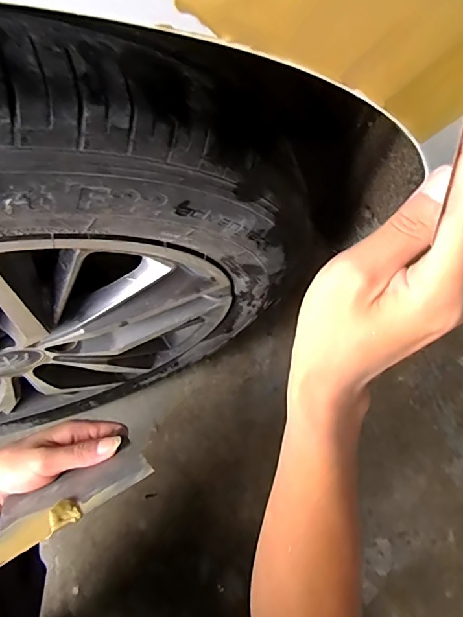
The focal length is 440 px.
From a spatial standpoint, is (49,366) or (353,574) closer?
(353,574)

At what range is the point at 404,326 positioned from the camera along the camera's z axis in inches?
7.52

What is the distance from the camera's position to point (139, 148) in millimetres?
213

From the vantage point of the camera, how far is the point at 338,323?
0.683 feet

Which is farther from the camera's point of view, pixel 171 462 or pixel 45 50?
pixel 171 462

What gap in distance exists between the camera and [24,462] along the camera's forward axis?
1.177 feet

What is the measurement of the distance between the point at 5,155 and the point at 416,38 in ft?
0.534

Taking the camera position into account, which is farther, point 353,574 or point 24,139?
point 353,574

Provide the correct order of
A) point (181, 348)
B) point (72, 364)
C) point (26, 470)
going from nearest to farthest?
point (26, 470), point (72, 364), point (181, 348)

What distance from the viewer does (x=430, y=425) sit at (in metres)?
0.768

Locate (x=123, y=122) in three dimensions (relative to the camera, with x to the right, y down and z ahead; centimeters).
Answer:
(-5.0, -8.7, 20.3)

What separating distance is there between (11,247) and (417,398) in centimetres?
71.9

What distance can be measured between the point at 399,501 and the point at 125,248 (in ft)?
2.212

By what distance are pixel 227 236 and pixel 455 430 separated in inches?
25.97

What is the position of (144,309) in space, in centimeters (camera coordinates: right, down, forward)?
(-8.0, 0.1, 40.2)

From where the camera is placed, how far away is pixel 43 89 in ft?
0.593

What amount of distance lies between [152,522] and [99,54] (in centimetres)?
68.8

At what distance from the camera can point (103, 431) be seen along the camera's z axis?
0.383 metres

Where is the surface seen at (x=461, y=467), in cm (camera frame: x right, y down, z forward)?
(39.4, 27.3, 75.7)

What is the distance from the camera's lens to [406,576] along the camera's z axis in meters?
0.699

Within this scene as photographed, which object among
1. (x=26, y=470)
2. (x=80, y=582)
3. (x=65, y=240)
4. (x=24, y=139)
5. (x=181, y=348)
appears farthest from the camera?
(x=80, y=582)

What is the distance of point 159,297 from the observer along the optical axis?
1.315 ft

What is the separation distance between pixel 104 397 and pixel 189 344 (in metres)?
0.188
